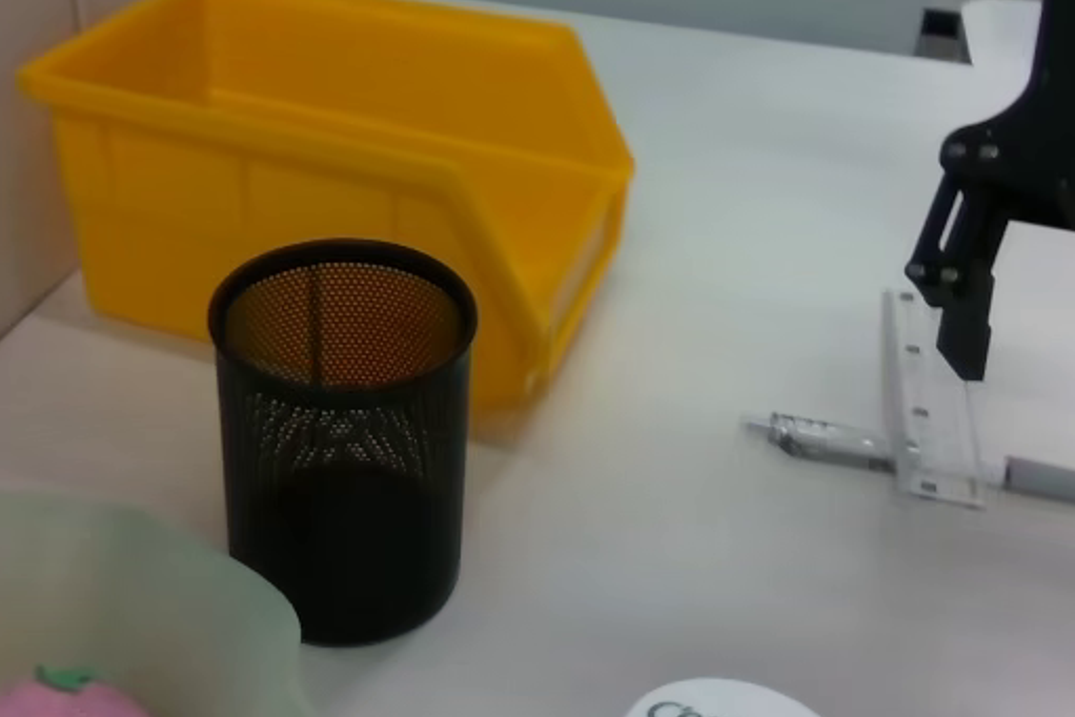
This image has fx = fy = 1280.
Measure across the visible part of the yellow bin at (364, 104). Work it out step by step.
True size ~ 25.6 cm
Edge pixels: (21, 82), (612, 248)
Apparent size = sqrt((612 - 21)**2 + (248 - 82)**2) = 614 px
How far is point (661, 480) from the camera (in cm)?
48.3
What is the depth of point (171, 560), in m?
0.37
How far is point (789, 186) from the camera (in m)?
0.68
